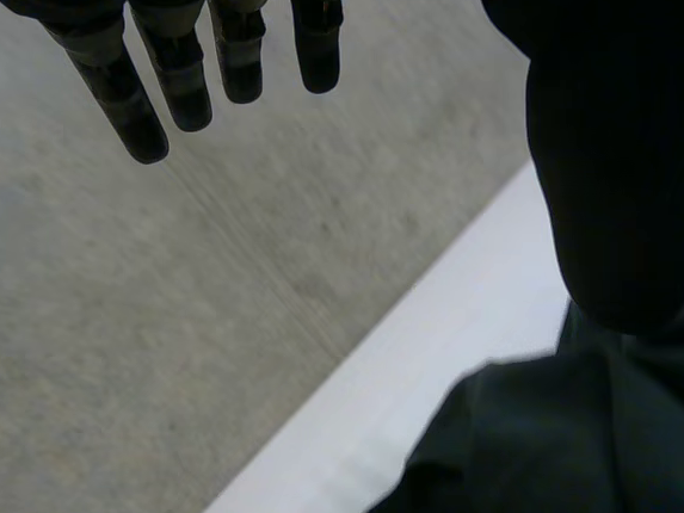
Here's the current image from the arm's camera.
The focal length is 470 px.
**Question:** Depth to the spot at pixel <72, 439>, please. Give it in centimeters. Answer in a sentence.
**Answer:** Measured from the camera, the spot at pixel <72, 439> is 45.6 cm away.

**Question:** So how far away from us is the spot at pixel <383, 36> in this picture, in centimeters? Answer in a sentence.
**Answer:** From the viewpoint of this photo, the spot at pixel <383, 36> is 68.7 cm away.

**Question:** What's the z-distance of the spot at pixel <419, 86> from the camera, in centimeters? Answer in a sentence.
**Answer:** Relative to the camera, the spot at pixel <419, 86> sits at a depth of 70.8 cm.

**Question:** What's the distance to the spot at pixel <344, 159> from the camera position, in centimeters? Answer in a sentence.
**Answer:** The z-distance from the camera to the spot at pixel <344, 159> is 64.4 cm.

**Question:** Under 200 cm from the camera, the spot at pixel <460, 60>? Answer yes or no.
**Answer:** Yes.

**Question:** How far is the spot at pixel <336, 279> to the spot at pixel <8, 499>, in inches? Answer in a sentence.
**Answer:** The direct distance between the spot at pixel <336, 279> and the spot at pixel <8, 499> works out to 16.2 in.

